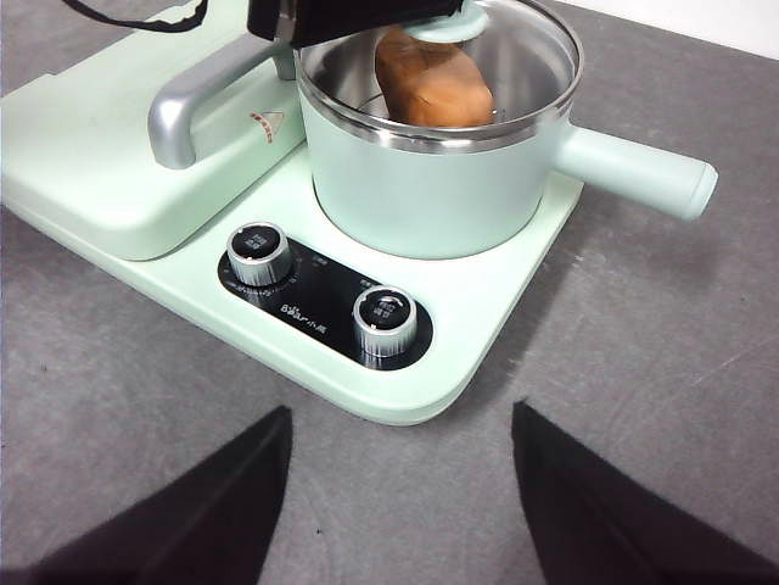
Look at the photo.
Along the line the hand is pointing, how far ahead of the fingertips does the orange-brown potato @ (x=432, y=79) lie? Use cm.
About 22.1 cm.
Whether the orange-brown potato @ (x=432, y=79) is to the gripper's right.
Yep.
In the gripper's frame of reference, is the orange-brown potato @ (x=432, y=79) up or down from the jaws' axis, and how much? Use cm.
Up by 7.1 cm.
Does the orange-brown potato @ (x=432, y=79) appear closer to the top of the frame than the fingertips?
Yep.
